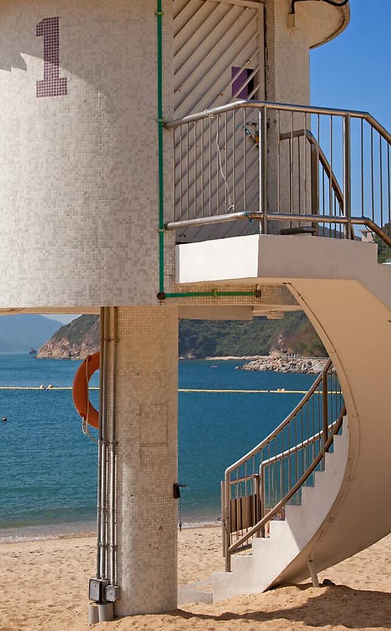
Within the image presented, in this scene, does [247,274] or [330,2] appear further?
[330,2]

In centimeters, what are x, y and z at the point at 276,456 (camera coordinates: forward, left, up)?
(1157, -95, -165)

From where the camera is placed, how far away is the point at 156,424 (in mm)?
9412

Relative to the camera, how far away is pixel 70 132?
8.70m

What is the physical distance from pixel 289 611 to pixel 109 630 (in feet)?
5.92

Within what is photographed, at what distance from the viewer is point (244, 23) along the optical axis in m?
9.22

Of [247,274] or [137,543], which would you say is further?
[137,543]

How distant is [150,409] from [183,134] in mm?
2649

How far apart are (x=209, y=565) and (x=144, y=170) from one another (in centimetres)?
1150

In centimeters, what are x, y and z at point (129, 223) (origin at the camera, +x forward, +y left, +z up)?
(861, 59, 82)

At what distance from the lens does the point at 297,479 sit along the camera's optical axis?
35.0ft

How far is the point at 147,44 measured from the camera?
866 cm

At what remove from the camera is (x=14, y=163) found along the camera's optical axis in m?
9.00

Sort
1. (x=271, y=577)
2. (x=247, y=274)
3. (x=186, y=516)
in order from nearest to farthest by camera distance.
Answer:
1. (x=247, y=274)
2. (x=271, y=577)
3. (x=186, y=516)

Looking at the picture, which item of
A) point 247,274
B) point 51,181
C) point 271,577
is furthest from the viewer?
point 271,577

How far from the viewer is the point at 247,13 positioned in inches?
363

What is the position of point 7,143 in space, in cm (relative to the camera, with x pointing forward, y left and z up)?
(908, 179, 164)

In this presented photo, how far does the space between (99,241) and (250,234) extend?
1473mm

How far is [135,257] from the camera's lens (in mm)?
8588

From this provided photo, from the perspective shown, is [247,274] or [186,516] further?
[186,516]

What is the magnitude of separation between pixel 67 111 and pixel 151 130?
2.60 ft

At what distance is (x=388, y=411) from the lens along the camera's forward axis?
9255 millimetres

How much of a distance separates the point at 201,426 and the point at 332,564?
181ft
